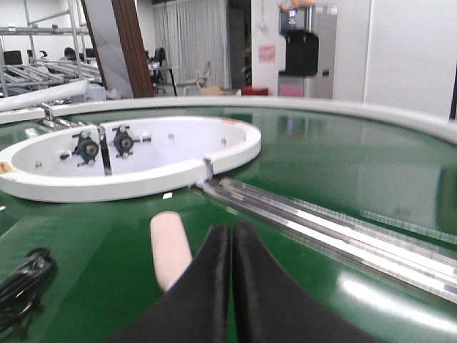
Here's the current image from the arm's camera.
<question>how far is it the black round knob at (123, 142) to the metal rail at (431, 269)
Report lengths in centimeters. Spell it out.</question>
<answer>Ninety-two centimetres.</answer>
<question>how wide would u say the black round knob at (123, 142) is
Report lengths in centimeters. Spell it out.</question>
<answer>Six centimetres.</answer>
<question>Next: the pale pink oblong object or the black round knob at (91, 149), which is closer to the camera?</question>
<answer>The pale pink oblong object.</answer>
